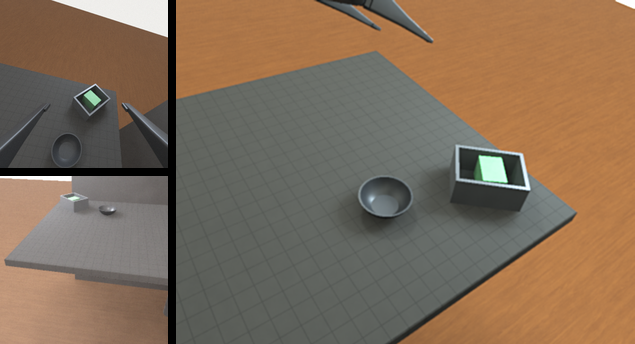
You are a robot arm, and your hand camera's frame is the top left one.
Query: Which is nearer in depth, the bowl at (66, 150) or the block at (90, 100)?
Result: the bowl
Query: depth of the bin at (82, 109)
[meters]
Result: around 0.42 meters
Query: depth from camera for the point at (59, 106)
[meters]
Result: around 0.46 meters
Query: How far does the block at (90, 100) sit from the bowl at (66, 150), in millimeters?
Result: around 202 millimeters
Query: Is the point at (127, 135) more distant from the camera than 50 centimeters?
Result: yep
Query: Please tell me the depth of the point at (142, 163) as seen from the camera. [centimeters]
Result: around 68 centimeters
